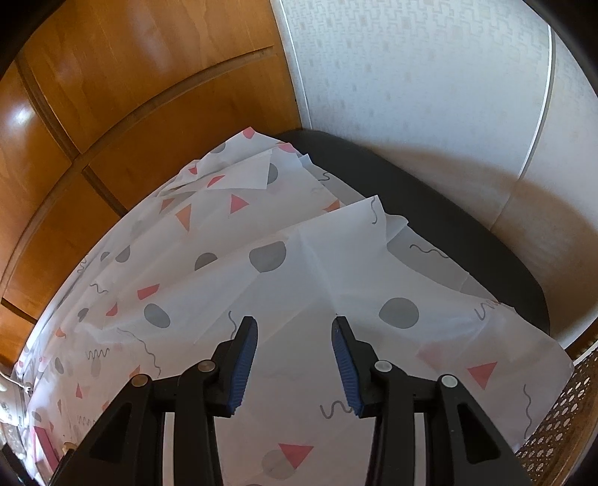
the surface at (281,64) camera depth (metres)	0.306
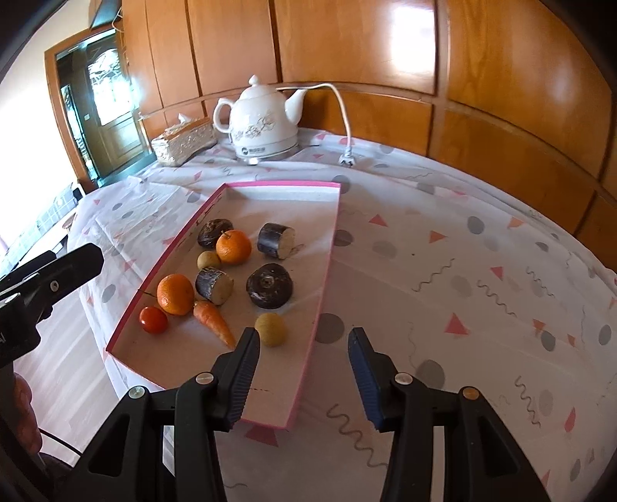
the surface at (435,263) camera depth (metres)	0.251
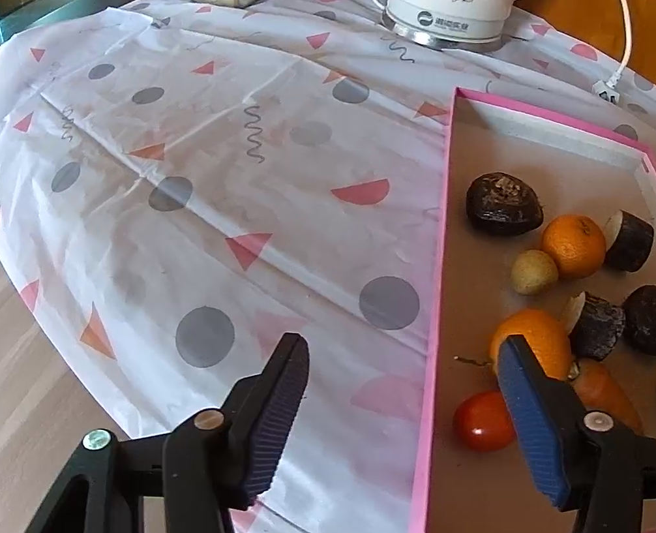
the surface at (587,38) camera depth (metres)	0.383
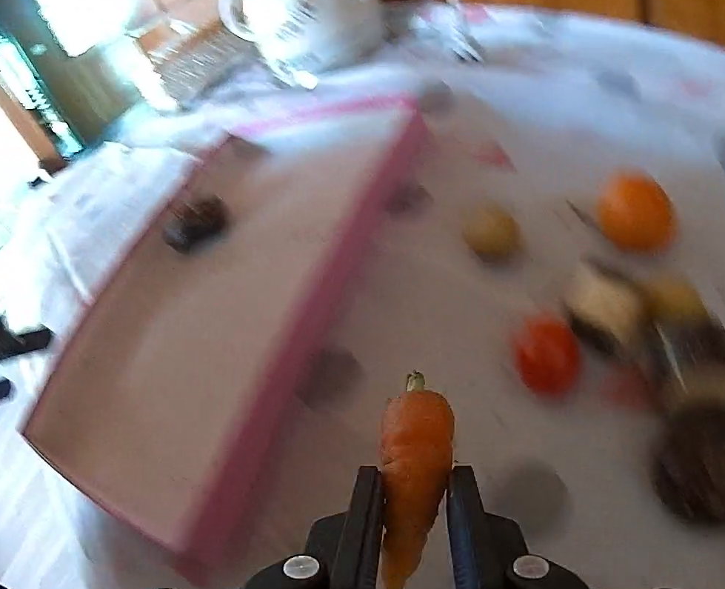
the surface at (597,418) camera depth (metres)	0.151
